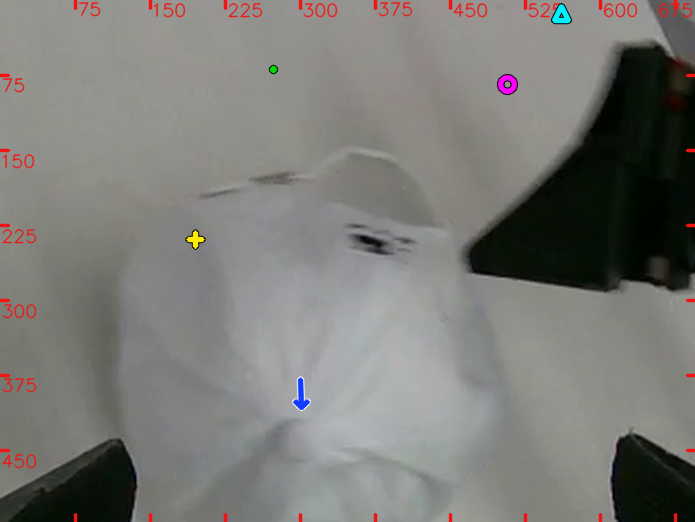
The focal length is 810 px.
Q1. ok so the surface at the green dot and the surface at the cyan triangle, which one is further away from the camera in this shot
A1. surface at the cyan triangle

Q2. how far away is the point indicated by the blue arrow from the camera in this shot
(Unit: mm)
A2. 293

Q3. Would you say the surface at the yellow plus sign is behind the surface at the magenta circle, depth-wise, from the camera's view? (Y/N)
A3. N

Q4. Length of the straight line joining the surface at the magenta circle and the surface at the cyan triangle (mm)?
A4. 103

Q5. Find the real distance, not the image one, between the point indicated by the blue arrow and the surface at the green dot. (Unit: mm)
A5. 382

